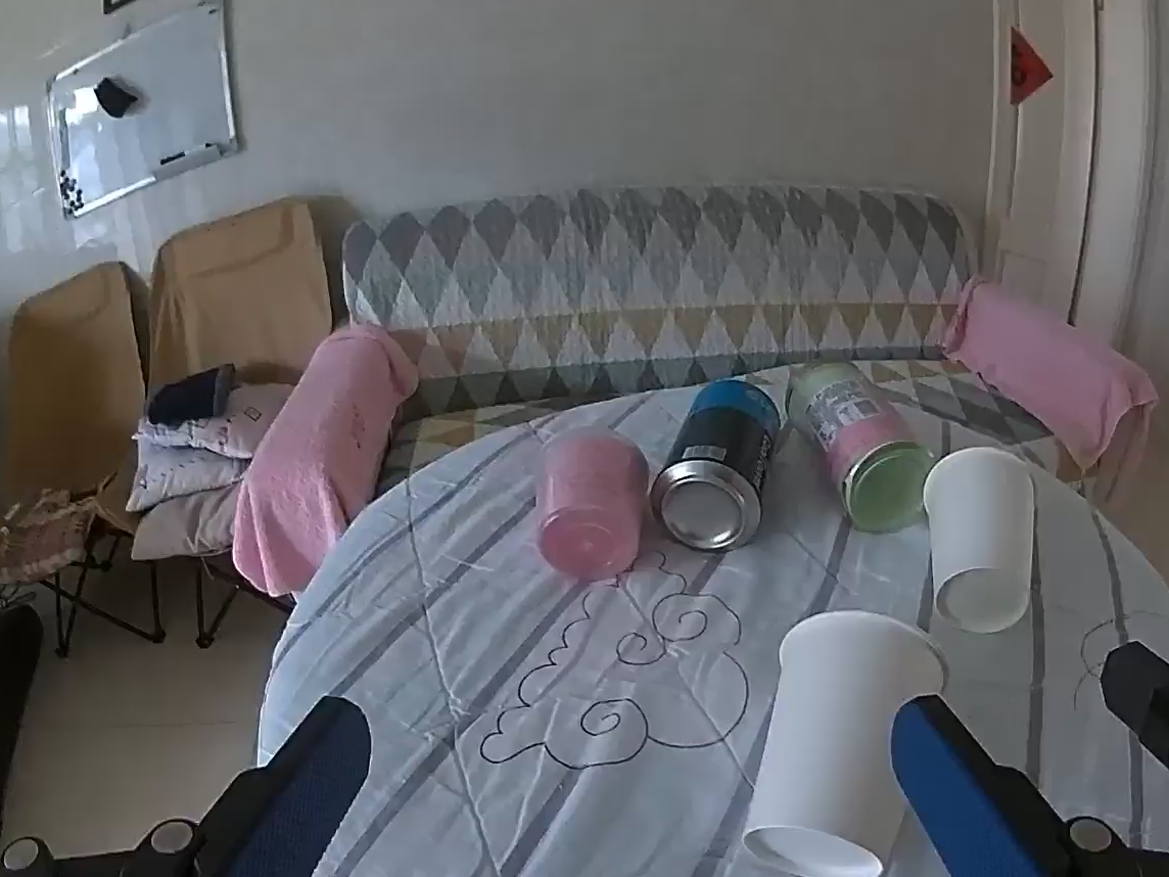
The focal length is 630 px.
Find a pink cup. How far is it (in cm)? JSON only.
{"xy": [592, 476], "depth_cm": 33.3}
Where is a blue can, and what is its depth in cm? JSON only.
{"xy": [711, 480], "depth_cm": 33.5}
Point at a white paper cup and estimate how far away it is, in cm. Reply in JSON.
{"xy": [825, 813], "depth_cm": 17.7}
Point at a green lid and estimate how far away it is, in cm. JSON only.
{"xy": [887, 486], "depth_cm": 35.0}
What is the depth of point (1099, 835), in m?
0.06
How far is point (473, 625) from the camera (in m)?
0.32
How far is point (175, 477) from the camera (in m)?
1.04
